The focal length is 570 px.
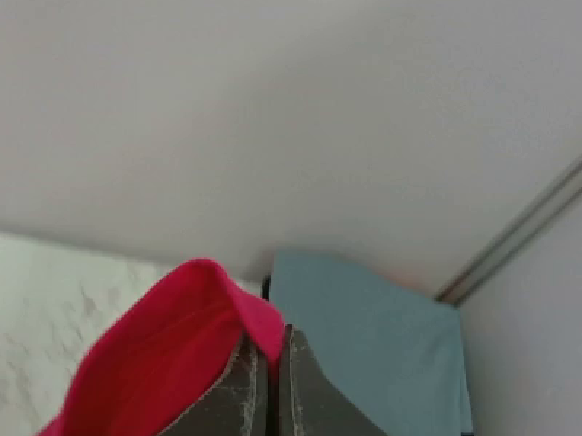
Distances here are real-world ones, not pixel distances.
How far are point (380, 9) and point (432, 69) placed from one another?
8.6 centimetres

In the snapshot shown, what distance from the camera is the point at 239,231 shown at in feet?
2.392

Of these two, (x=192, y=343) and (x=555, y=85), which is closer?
(x=192, y=343)

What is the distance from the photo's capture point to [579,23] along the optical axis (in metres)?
0.560

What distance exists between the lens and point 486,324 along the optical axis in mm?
793

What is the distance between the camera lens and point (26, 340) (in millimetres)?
652

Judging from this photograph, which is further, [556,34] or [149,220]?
[149,220]

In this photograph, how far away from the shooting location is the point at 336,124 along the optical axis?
0.623 metres

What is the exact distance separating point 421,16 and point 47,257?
0.537 m

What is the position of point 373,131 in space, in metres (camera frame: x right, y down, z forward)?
(0.090, -0.094, 0.634)

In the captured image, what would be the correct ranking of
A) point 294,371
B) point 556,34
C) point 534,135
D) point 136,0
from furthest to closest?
point 534,135 → point 556,34 → point 136,0 → point 294,371

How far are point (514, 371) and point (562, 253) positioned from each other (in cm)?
16.2

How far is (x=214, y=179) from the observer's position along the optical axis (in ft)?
2.184

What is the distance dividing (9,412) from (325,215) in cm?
42.6

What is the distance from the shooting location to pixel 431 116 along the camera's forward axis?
0.625m

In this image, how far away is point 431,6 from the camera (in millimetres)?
540

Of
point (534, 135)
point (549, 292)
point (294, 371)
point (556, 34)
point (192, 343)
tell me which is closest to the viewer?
point (294, 371)

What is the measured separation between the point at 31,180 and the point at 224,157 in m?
0.225

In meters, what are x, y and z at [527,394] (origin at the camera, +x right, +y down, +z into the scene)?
(0.293, 0.219, 0.691)

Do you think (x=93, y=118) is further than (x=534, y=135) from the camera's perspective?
No

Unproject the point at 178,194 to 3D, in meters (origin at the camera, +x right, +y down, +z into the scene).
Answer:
(-0.134, -0.028, 0.678)

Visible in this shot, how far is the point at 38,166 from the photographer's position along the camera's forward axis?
635 mm

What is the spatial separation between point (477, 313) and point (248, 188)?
39.0cm
